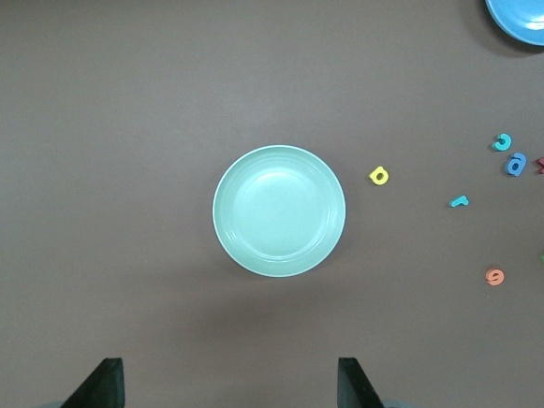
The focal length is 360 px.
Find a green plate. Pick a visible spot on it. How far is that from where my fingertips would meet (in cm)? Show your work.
Where the fingertips would meet: pixel (232, 365), depth ≈ 16.4 cm
Green plate: pixel (280, 201), depth ≈ 55.6 cm
Forward = object depth - fingertip depth = 55.6 - 16.4 = 39.2 cm
Right of the fingertips ≈ 4.9 cm
Down from the fingertips ≈ -10.4 cm
Straight-line distance = √(forward² + right² + down²) = √(39.2² + 4.9² + (-10.4)²) = 40.9 cm
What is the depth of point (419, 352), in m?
0.60
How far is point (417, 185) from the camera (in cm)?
56.4
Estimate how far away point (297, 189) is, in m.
0.55
